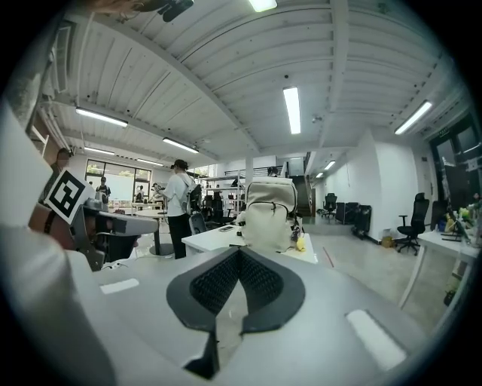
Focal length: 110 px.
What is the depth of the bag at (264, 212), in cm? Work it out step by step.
Actual span ≈ 28.7 cm
Edges: (246, 210), (295, 216)
Span in pixels = √((295 − 246)² + (216 − 210)²) = 49 px
Distance = focal length × actual span ÷ span in pixels = 110 × 28.7 ÷ 49 = 64.4 cm
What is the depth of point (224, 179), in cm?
412.7
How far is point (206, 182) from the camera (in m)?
4.51
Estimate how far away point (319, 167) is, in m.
4.24
